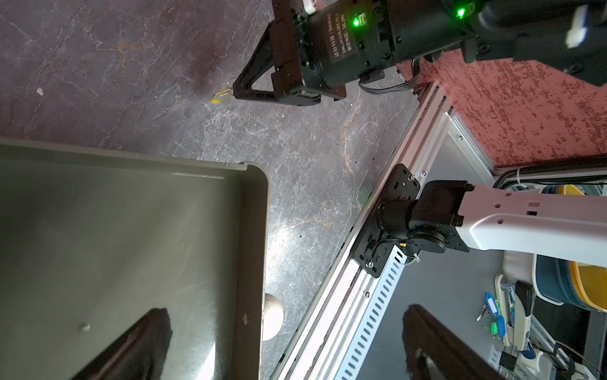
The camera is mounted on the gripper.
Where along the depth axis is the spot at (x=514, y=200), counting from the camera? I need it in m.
roughly 0.308 m
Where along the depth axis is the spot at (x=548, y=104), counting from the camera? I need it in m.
roughly 0.487 m
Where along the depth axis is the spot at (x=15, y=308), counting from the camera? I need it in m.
roughly 0.128 m
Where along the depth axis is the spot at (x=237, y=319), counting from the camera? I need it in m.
roughly 0.190 m
